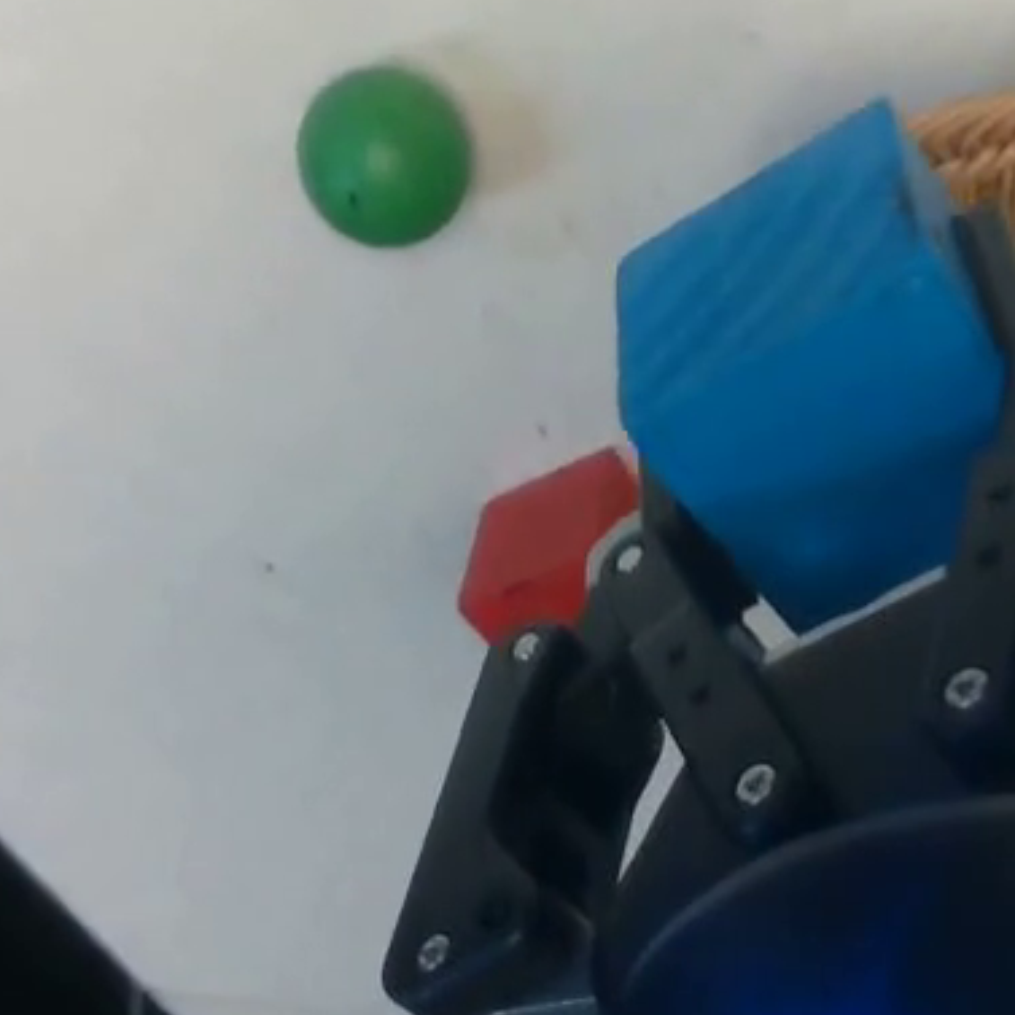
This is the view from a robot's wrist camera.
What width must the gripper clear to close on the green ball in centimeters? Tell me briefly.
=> Something like 4.3 centimetres.
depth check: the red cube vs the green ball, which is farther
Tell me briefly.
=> Farther: the red cube
